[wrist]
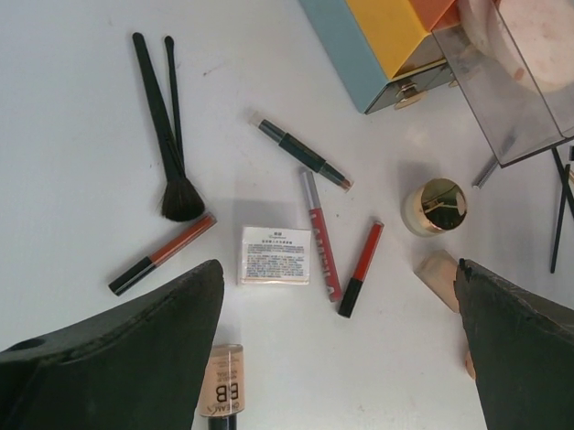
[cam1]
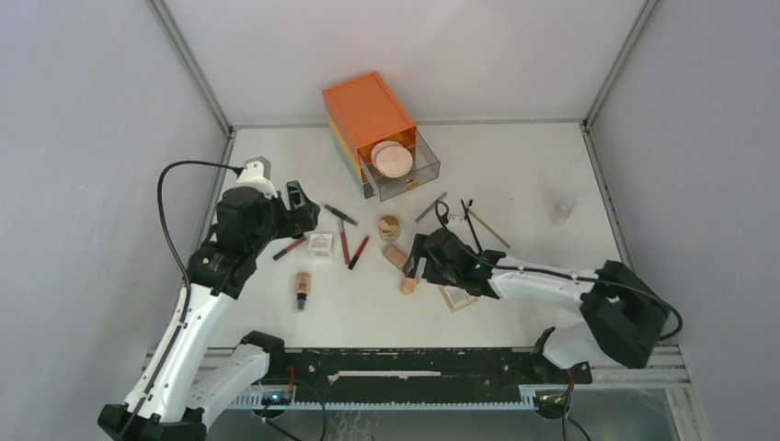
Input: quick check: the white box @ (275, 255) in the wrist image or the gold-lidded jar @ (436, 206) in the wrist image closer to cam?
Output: The white box.
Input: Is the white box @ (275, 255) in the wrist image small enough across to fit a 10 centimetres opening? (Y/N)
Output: Y.
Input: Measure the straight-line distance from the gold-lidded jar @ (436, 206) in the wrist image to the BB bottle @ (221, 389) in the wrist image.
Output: 25.7 centimetres.
